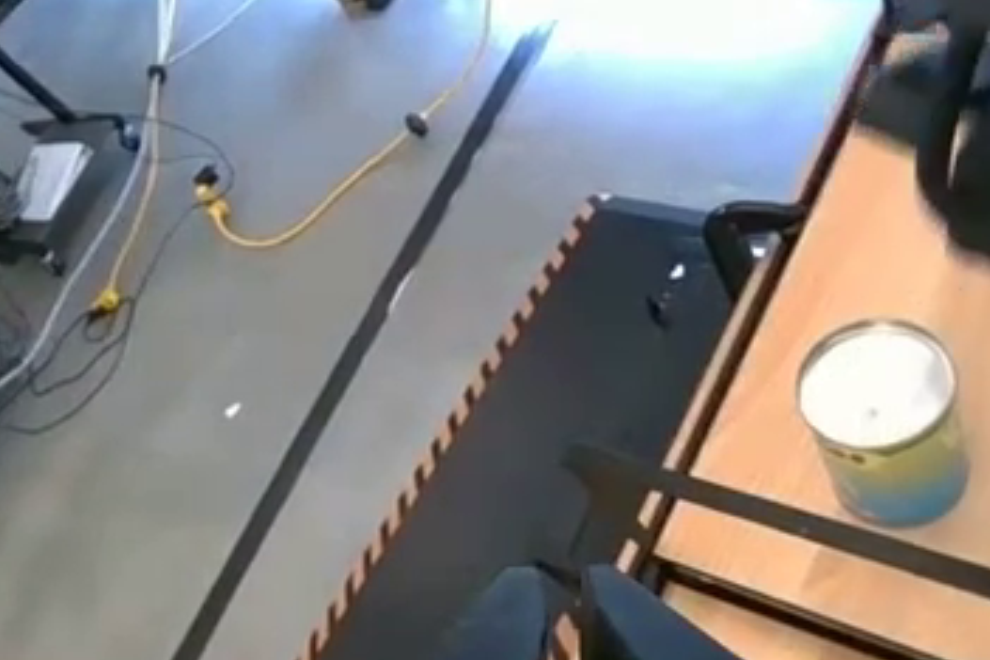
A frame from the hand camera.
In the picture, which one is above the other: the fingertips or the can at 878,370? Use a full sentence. The can at 878,370 appears above the fingertips in the picture.
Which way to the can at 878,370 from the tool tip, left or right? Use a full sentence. To line up with the can at 878,370, the gripper must shift right.
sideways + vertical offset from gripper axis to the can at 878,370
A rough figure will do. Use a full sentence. The alignment correction needed for the can at 878,370 in the tool frame is 18 centimeters right and 5 centimeters down.
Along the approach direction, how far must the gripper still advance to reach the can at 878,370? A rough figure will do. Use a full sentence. In the pointing direction, the distance still to close between the jaws and the can at 878,370 is 31 centimeters.
